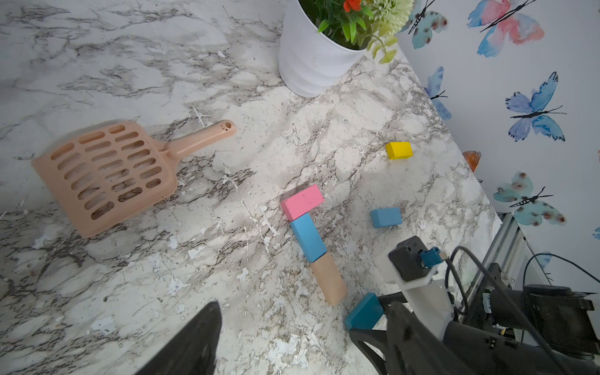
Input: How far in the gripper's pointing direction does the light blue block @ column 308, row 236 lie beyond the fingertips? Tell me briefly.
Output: Roughly 169 mm.
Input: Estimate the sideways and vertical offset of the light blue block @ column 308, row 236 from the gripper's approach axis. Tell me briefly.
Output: Shift 8 mm right and 94 mm down.
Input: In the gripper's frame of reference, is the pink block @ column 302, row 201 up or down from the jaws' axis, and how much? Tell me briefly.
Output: You'd move 60 mm down.
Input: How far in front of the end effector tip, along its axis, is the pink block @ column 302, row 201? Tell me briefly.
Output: Estimated 199 mm.
